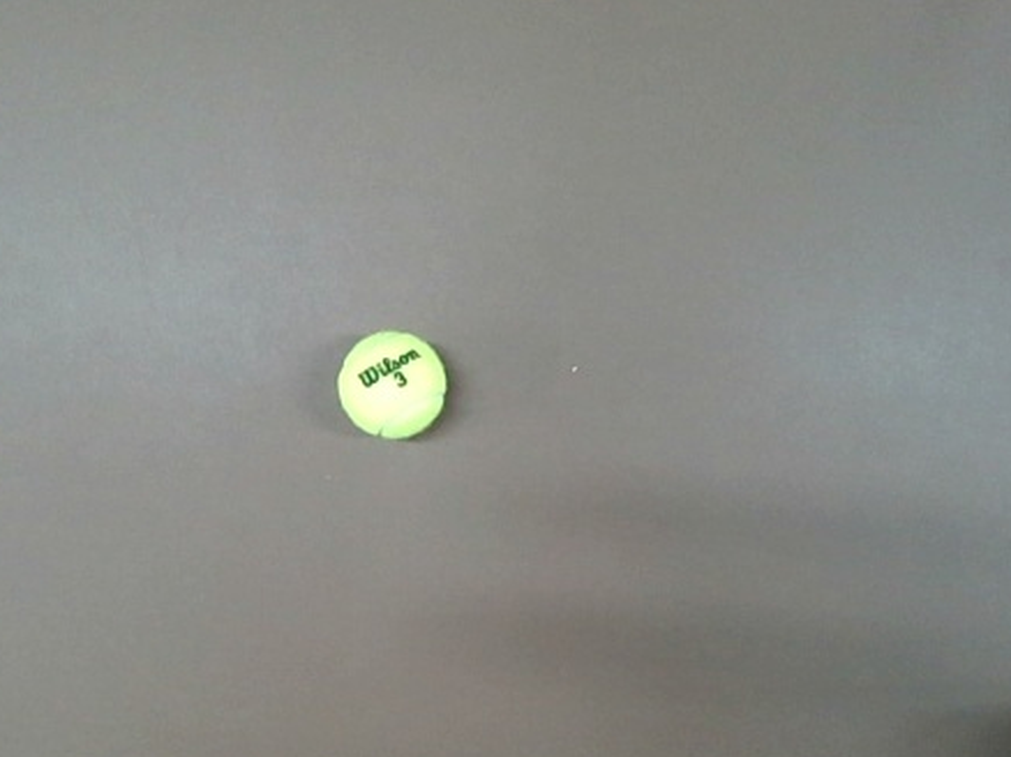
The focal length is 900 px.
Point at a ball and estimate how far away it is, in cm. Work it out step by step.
Location: (391, 381)
Opposite edges: (338, 386), (446, 386)
Span in pixels = 446 - 338 = 108 px
True span ~ 6.8 cm
Distance = focal length * true span / span in pixels = 900 * 6.8 / 108 = 56.7 cm
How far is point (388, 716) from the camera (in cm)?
64.4
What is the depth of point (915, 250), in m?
0.592
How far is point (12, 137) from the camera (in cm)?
60.0
